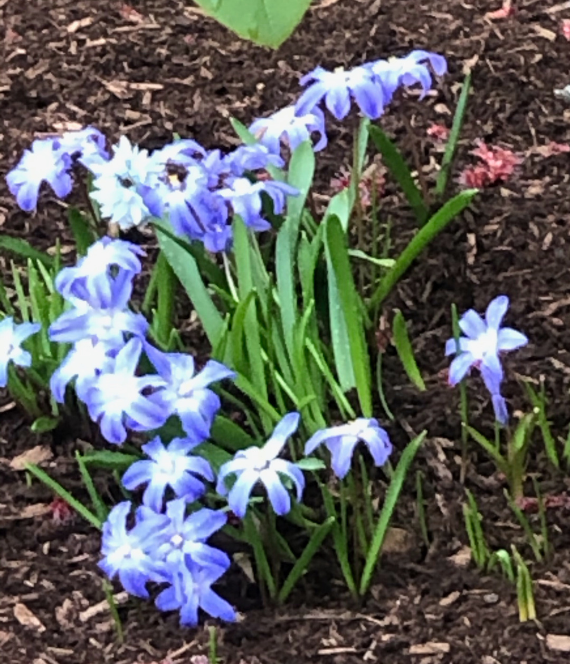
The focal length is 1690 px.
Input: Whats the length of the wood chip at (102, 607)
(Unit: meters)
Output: 0.021 m.
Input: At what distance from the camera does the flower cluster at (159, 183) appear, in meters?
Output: 0.664 m.
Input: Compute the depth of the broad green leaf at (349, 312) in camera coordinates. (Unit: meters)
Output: 0.655 m.
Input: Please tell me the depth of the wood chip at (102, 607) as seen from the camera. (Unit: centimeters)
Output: 64.3 cm.
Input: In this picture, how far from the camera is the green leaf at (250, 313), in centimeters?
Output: 64.4 cm.
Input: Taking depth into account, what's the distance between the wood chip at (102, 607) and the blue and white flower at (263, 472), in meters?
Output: 0.098 m.
